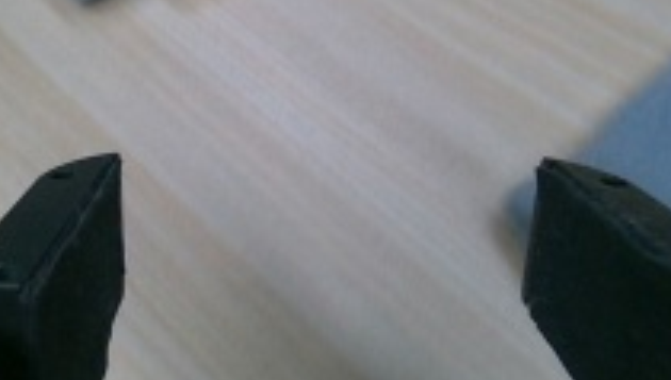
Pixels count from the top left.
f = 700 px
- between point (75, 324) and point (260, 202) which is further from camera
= point (260, 202)
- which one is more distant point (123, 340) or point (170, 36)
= point (170, 36)
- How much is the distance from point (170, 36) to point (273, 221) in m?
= 0.064
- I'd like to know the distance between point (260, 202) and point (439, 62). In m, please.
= 0.062
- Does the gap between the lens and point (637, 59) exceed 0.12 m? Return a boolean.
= True
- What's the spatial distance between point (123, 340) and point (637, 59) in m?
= 0.148
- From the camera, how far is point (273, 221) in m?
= 0.170
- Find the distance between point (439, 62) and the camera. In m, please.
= 0.188
